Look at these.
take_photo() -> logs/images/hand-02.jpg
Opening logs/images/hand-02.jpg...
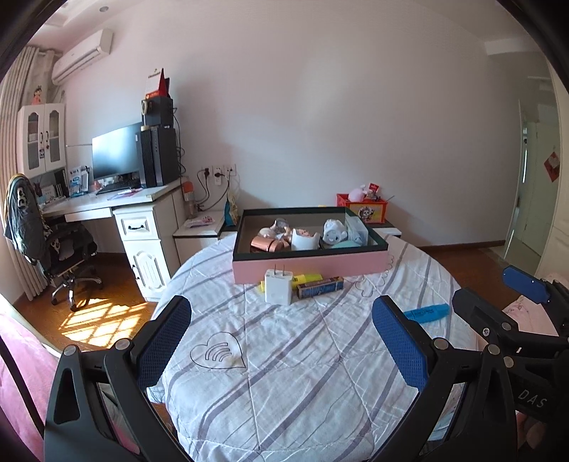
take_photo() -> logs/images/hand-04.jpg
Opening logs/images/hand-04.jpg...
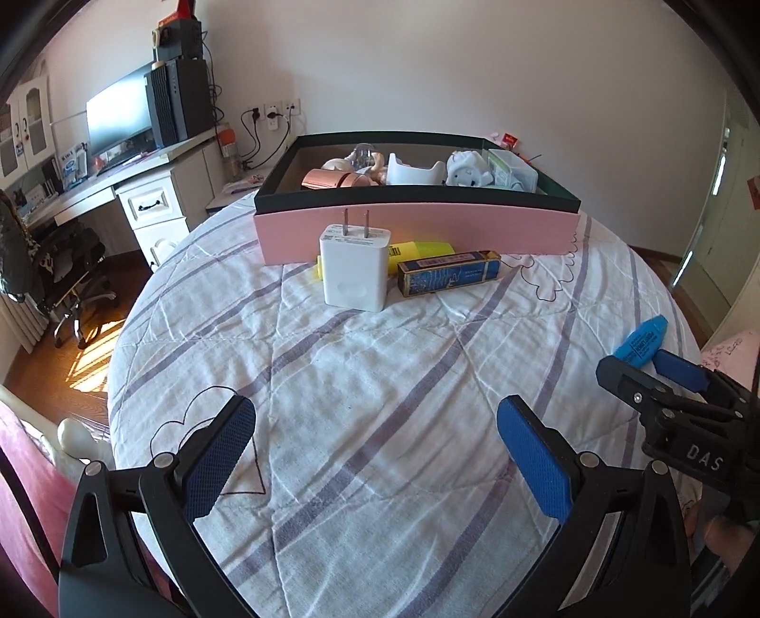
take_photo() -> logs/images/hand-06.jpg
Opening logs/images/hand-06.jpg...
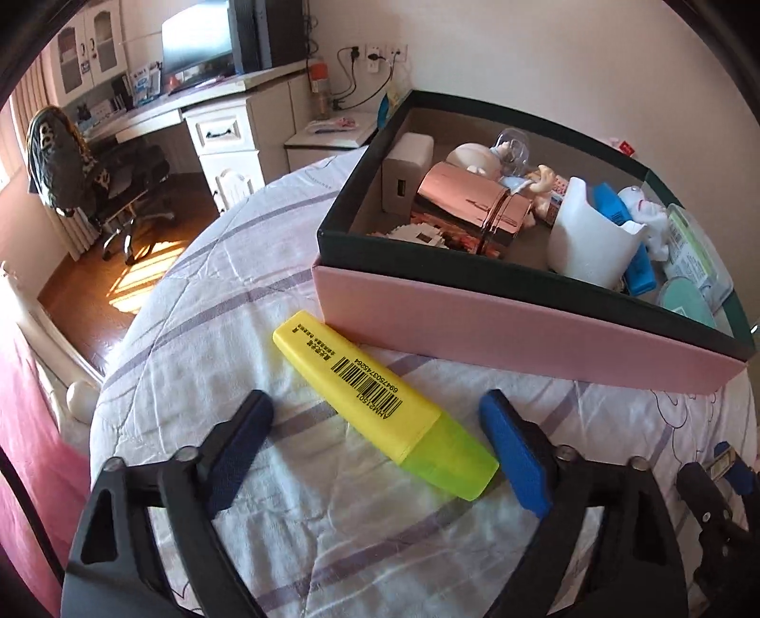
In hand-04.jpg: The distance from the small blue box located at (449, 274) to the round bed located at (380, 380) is 3.7 in.
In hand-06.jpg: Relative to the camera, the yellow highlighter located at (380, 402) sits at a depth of 3.9 in.
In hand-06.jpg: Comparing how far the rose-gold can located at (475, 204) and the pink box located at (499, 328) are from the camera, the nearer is the pink box.
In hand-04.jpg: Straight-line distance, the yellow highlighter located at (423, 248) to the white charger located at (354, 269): 2.8 in.
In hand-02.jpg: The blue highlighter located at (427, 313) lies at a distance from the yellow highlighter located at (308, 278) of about 8.0 in.
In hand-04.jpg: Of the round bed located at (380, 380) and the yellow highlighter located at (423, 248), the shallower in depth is the round bed.
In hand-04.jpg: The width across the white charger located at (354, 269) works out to 1.6 in.
